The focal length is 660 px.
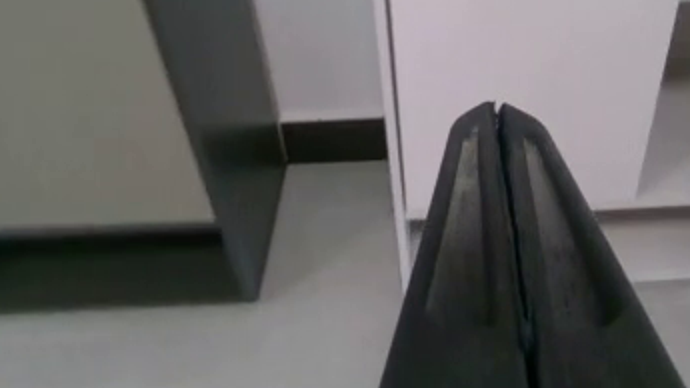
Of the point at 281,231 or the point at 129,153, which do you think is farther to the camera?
the point at 281,231

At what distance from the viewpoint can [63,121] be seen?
0.590 metres

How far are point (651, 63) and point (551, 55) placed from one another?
0.277ft

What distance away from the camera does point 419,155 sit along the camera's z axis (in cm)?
59.0

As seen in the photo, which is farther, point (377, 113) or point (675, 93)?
point (377, 113)

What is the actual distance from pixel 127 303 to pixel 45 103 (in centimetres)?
26.7

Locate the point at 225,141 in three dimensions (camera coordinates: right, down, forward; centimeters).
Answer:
(-11.2, -5.1, 66.0)

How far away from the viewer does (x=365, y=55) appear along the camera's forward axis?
31.87 inches

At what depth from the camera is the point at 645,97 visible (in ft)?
1.751

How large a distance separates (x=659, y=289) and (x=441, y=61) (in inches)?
15.32

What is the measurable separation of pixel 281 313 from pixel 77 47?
0.351 metres

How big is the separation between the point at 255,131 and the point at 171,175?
162 millimetres

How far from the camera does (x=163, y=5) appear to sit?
0.520 meters

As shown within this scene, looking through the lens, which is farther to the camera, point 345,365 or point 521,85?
point 345,365

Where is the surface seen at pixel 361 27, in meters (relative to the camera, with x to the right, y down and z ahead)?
(0.019, -0.197, 0.784)

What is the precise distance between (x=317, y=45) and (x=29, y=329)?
0.440m

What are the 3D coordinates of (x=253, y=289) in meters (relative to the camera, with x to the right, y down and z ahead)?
(-0.096, 0.100, 0.745)

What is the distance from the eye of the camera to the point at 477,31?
50.1 cm

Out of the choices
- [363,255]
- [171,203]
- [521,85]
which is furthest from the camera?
[363,255]

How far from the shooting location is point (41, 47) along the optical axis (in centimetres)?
54.1

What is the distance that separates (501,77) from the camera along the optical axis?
1.737 ft

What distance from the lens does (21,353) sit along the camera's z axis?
76.0 cm

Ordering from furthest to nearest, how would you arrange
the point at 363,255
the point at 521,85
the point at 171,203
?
the point at 363,255 → the point at 171,203 → the point at 521,85
